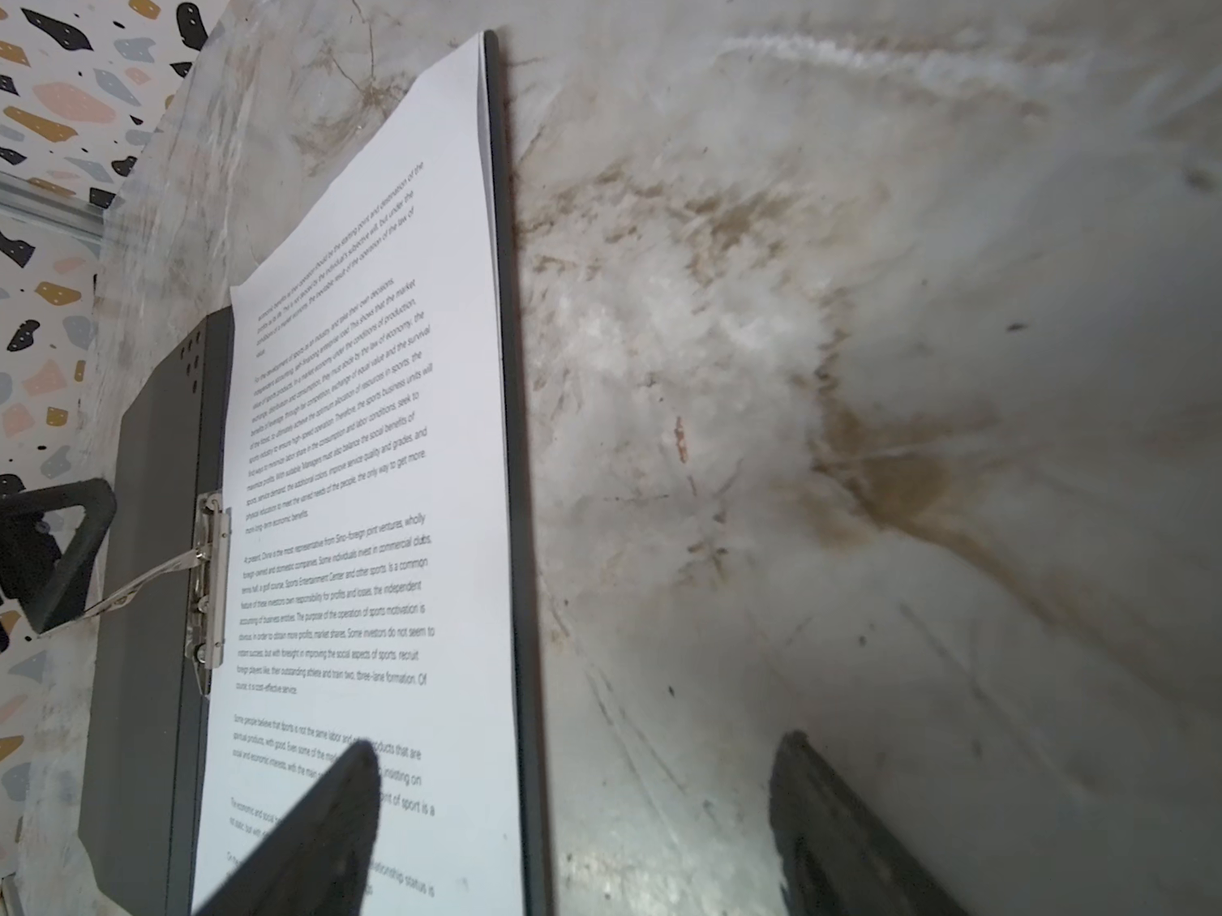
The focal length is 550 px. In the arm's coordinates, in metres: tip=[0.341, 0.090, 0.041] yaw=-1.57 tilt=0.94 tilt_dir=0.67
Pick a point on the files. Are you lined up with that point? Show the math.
Files: pixel (384, 479)
Spot straight below the gripper: (650, 736)
Error right in the picture ≈ -0.103 m
Error up in the picture ≈ 0.062 m
Picture right, in the arm's axes = (cos(yaw), sin(yaw)) = (cos(-1.57), sin(-1.57)) = (0.001, -1.000)
Picture up, in the arm's axes = (-sin(yaw), cos(yaw)) = (1.000, 0.001)
Move = error right × picture right + error up × picture up = -0.103 × (0.001, -1.000) + 0.062 × (1.000, 0.001) = (0.062, 0.103) m
Goal = tip + move = (0.341, 0.090) + (0.062, 0.103) = (0.403, 0.193) m
Length of the move = √(0.062² + 0.103²) = 0.120 m
Lined up (within 0.02 m)? 0.120 ≥ 0.02, so no
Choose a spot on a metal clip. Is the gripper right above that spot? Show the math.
Metal clip: pixel (214, 590)
Spot straight below the gripper: (650, 736)
Error right in the picture ≈ -0.248 m
Error up in the picture ≈ 0.027 m
Picture right, in the arm's axes = (cos(yaw), sin(yaw)) = (cos(-1.57), sin(-1.57)) = (0.001, -1.000)
Picture up, in the arm's axes = (-sin(yaw), cos(yaw)) = (1.000, 0.001)
Move = error right × picture right + error up × picture up = -0.248 × (0.001, -1.000) + 0.027 × (1.000, 0.001) = (0.027, 0.248) m
Goal = tip + move = (0.341, 0.090) + (0.027, 0.248) = (0.368, 0.338) m
Length of the move = √(0.027² + 0.248²) = 0.249 m
Lined up (within 0.02 m)? 0.249 ≥ 0.02, so no
